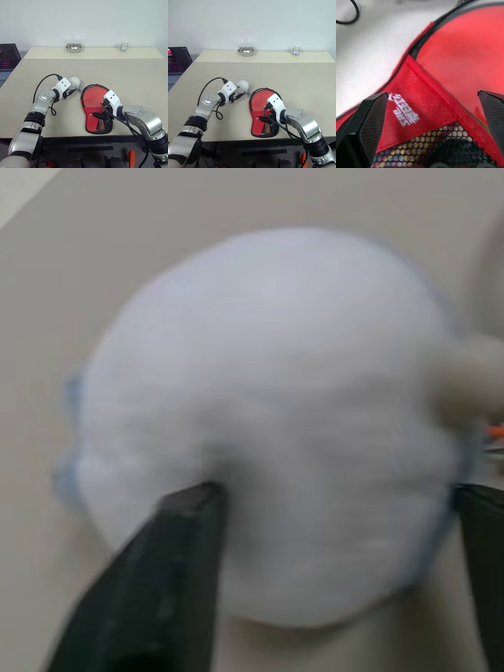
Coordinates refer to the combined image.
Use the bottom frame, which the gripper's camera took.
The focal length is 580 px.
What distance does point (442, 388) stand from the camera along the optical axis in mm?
101

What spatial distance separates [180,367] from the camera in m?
0.106

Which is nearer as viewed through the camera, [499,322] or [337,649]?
[337,649]

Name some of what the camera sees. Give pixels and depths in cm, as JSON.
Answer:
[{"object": "white fluffy pom-pom", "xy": [281, 415], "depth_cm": 9.8}]

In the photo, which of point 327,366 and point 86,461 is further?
point 86,461

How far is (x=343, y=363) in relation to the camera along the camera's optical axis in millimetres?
97

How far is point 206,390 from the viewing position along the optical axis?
10.3cm

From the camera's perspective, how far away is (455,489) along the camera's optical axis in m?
0.108

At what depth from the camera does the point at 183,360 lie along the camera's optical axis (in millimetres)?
106

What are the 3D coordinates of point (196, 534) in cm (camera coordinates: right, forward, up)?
(-0.7, 7.8, -1.6)

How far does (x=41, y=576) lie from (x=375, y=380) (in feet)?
0.416

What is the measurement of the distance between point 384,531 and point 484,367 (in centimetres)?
3.6

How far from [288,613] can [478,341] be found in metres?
0.066

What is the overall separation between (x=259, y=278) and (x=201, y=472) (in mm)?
37

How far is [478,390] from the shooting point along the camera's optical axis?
0.325 feet

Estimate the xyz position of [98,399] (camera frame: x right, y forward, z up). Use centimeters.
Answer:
(-3.1, 12.1, 0.4)

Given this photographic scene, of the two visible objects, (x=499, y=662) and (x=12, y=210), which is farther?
(x=12, y=210)

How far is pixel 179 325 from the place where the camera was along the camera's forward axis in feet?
0.357
